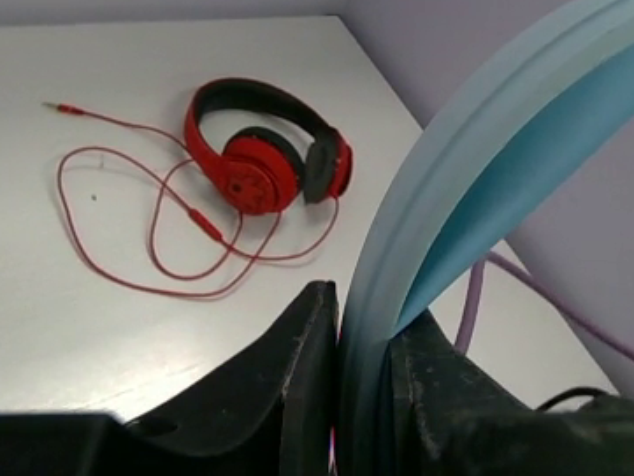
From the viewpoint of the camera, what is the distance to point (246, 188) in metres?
0.682

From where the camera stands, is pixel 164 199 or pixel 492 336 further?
pixel 492 336

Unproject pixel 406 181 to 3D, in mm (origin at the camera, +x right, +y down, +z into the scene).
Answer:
(15, -9, 115)

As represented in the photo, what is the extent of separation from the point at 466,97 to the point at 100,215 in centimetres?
58.4

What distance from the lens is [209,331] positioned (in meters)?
0.634

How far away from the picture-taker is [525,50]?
11.1cm

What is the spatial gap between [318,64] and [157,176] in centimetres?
32.9

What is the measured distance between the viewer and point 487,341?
30.36 inches

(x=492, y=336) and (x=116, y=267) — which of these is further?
(x=492, y=336)

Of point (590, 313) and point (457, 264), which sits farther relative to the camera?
point (590, 313)

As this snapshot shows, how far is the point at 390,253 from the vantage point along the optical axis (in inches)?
4.41

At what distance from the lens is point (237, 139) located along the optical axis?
2.271ft

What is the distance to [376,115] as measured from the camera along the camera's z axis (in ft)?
3.037

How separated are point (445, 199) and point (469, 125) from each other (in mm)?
13

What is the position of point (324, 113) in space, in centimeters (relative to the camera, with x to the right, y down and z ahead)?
(1.0, -15.9, 87.9)

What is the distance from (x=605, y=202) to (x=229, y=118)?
0.453 meters

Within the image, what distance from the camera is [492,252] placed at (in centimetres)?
85.8

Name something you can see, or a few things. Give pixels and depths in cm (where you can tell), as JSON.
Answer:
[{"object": "blue headband", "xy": [525, 90], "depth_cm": 10.6}, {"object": "looped red cable", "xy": [158, 232]}]
